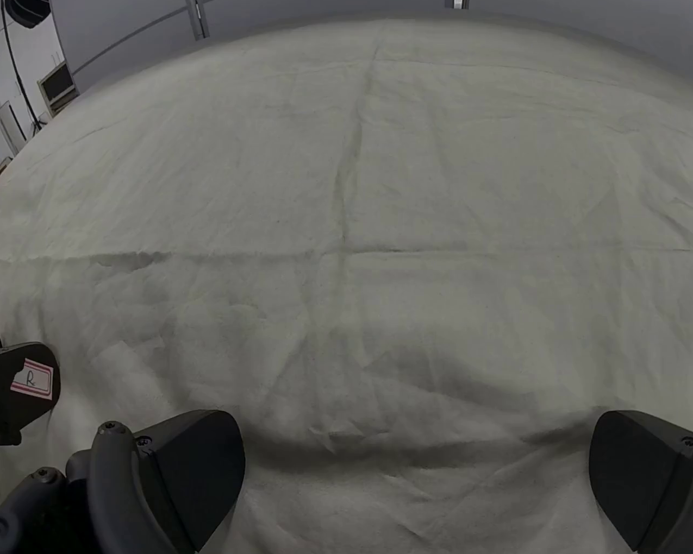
distance camera point x=514, y=126
No need to be exact. Answer: The range from the camera to point x=514, y=126 is 17 cm.
distance camera point x=535, y=104
No need to be exact. Answer: The range from the camera to point x=535, y=104 is 19 cm.
distance camera point x=386, y=52
No need to be exact. Answer: The range from the camera to point x=386, y=52 is 27 cm.
distance camera point x=642, y=227
No need to be exact. Answer: The range from the camera to point x=642, y=227 is 12 cm.
distance camera point x=588, y=246
No need to be exact. Answer: The range from the camera to point x=588, y=246 is 12 cm.
distance camera point x=659, y=94
No need to be exact. Answer: The range from the camera to point x=659, y=94 is 20 cm.
